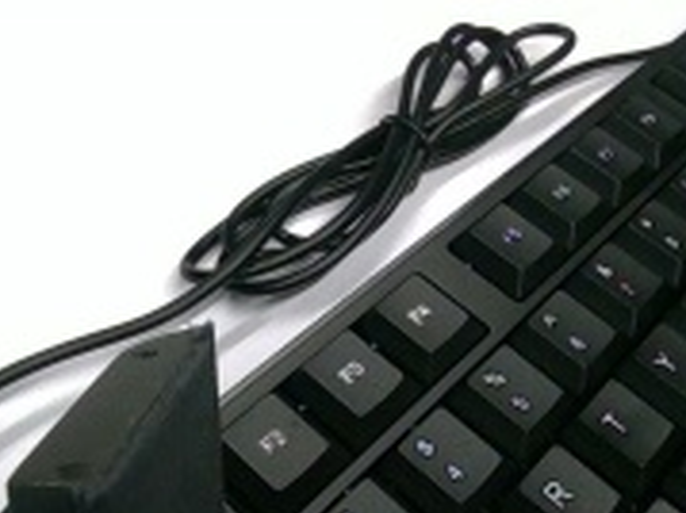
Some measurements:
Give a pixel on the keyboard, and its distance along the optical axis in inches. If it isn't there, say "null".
(584, 449), 5.7 in

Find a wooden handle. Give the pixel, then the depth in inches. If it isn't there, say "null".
null

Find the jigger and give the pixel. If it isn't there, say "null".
null

